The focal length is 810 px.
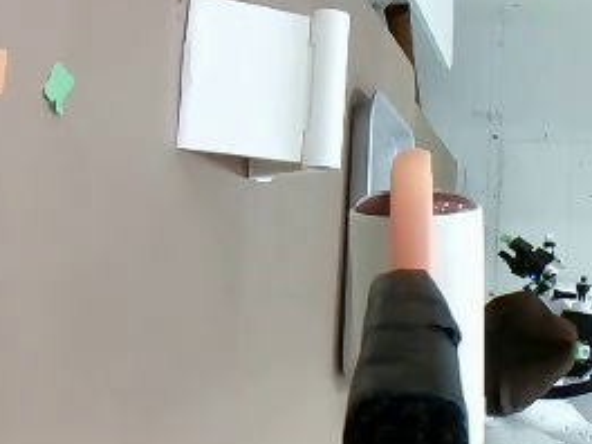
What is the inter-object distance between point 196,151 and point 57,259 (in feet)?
0.55

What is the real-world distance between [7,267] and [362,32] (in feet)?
2.28

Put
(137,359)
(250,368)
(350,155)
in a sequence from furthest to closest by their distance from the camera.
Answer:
(350,155)
(250,368)
(137,359)

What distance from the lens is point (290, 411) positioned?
75.5 cm

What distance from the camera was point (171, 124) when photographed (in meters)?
0.50

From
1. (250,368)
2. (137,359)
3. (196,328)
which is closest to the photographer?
(137,359)

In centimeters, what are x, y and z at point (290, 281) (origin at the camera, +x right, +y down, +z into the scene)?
(-0.5, 5.4, 73.9)

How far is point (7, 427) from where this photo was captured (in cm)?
34.6

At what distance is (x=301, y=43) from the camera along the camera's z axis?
0.54m

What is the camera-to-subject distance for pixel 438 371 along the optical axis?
131mm

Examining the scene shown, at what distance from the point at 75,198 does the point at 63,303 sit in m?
0.05

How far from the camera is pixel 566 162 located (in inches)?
155.17

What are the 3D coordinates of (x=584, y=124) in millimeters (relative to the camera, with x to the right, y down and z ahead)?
(1445, -501, 3913)

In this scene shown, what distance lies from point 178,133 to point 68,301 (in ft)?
0.49

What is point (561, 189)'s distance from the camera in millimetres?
3947

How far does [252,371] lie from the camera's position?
654 mm

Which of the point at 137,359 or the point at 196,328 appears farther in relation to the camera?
the point at 196,328

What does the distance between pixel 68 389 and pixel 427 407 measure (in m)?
0.31

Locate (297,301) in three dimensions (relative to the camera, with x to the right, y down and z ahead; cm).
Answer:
(0.1, 7.4, 76.1)

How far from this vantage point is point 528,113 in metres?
4.03

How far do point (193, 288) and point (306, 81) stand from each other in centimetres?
15.7

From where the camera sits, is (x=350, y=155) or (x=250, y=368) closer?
(x=250, y=368)
